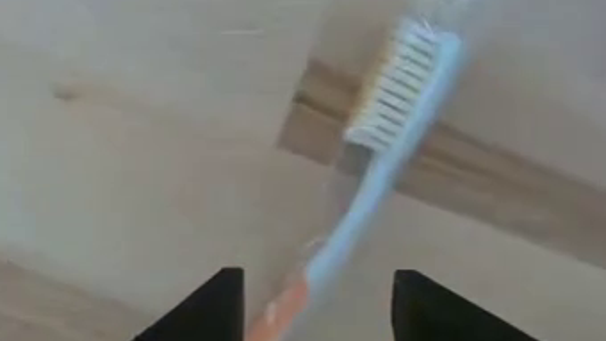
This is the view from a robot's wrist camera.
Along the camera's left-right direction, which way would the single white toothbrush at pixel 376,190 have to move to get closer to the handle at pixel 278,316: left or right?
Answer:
left
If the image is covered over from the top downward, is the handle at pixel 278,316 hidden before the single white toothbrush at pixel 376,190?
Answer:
no
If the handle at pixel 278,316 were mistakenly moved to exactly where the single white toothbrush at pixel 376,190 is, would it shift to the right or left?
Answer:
right
